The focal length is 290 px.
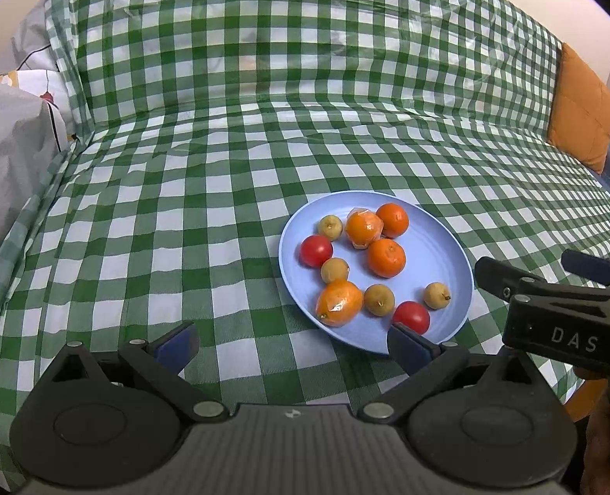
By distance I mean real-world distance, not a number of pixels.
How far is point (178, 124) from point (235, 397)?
1.523 feet

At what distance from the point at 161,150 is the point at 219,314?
0.301 meters

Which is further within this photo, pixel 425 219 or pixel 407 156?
pixel 407 156

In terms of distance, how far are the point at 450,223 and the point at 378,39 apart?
17.28 inches

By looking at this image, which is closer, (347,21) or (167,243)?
(167,243)

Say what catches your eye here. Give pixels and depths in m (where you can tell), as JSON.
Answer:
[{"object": "light blue plate", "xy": [447, 248], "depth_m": 0.300}, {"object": "orange cushion", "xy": [579, 116]}, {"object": "checked cloth", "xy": [186, 190], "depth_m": 0.344}]

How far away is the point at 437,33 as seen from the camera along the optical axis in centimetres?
49.3

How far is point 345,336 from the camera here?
23.0 centimetres

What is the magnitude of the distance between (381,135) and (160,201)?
1.262 feet

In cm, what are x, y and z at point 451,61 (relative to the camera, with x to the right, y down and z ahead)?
(36.6, -46.3, 53.9)

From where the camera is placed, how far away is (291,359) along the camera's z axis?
21.6 centimetres

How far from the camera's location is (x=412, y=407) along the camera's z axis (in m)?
0.059

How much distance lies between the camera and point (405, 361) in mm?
108

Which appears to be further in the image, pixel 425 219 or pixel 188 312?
pixel 425 219

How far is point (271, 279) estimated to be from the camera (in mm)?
266

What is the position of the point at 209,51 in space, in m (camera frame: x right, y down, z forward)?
(-0.177, -0.375, 0.435)

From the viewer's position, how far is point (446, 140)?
52.7cm

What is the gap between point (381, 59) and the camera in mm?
521
